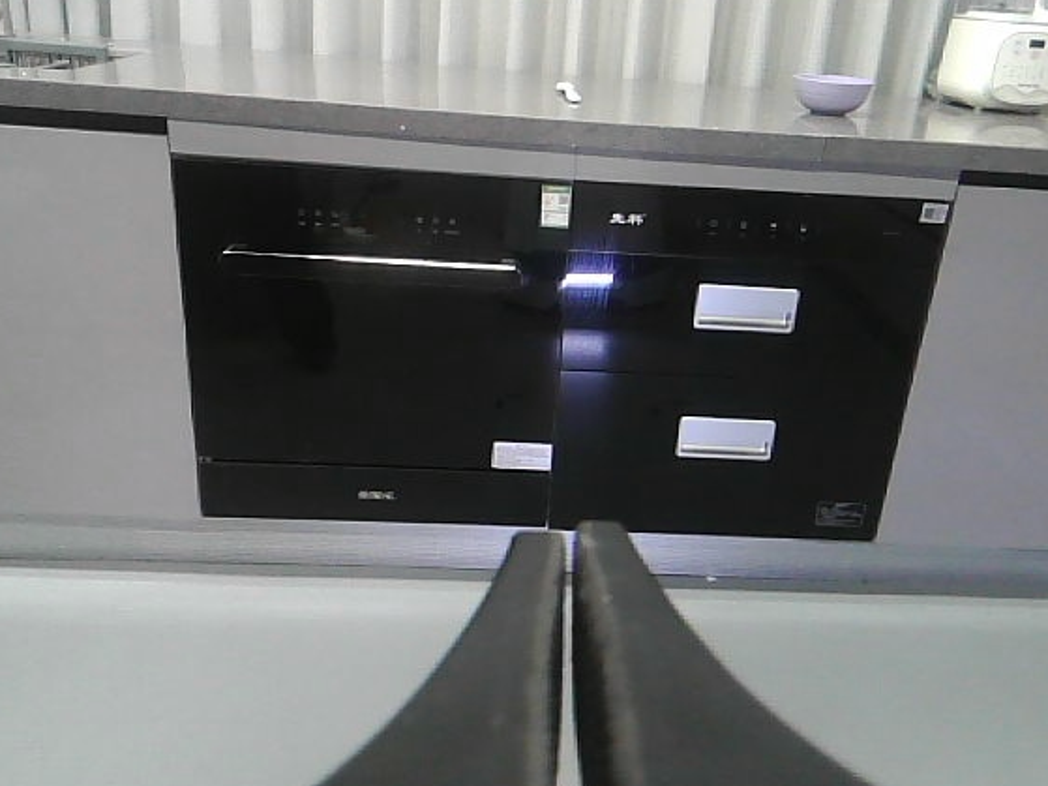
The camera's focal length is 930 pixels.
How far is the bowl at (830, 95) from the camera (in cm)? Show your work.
Physical span: about 11.8 cm
Edges: (794, 93), (867, 97)
Apparent span = sqrt((867 - 794)^2 + (97 - 93)^2) = 73 px
Depth = focal length * physical span / apparent span = 930 * 11.8 / 73 = 150.3 cm
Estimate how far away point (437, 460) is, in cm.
155.8
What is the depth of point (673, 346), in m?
1.502
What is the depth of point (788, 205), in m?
1.416
